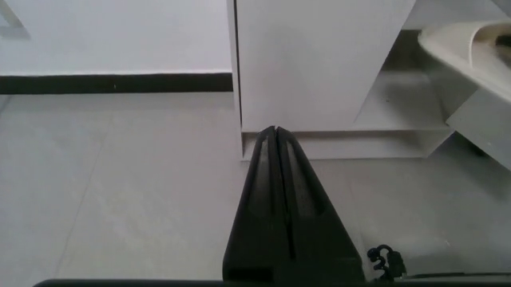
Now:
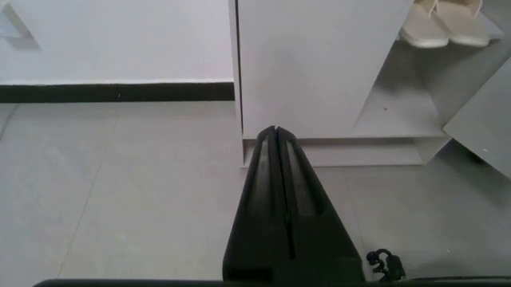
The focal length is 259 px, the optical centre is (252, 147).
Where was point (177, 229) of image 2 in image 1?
[176, 223]
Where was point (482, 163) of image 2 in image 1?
[485, 156]
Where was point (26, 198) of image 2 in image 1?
[22, 193]
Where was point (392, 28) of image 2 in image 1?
[398, 19]
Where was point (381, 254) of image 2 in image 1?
[382, 251]
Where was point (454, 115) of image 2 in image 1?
[458, 108]
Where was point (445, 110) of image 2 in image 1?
[448, 103]
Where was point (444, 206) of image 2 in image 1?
[444, 199]
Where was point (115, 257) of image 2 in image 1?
[113, 252]
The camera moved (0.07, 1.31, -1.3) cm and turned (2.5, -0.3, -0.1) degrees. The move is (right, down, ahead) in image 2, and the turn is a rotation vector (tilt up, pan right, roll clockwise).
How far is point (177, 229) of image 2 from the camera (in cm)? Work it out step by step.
Match in image 1: (176, 223)
Lens distortion: small
With the camera's turn undone = (176, 223) rotated by (-2.5, 0.3, 0.1) degrees = (176, 235)
Shift in y = 235 − 229 = 6 px, too small to triangulate
Estimated depth ≈ 64.4 cm
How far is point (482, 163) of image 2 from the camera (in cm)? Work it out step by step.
Match in image 1: (485, 156)
Lens distortion: too large to triangulate
Estimated depth ≈ 78.0 cm
